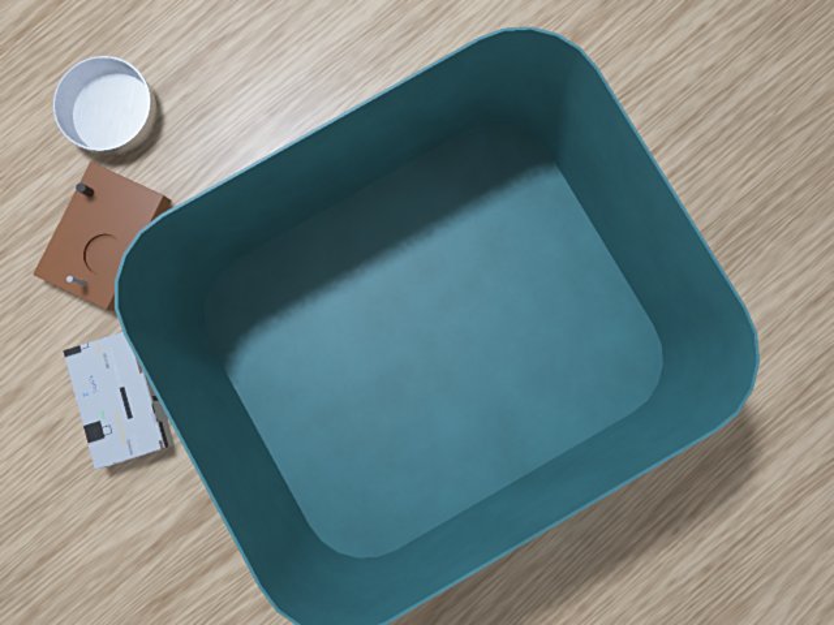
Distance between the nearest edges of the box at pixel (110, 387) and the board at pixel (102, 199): 2.2 centimeters
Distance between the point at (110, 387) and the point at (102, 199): 15.6 centimeters
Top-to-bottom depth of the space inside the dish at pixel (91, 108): 2.4 centimeters
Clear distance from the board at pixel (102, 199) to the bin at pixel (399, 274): 6.2 centimeters
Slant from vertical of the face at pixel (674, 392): 0 degrees
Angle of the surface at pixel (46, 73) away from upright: 90 degrees
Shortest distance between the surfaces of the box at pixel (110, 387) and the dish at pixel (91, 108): 15.0 centimeters
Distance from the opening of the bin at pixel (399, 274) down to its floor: 16.4 centimeters
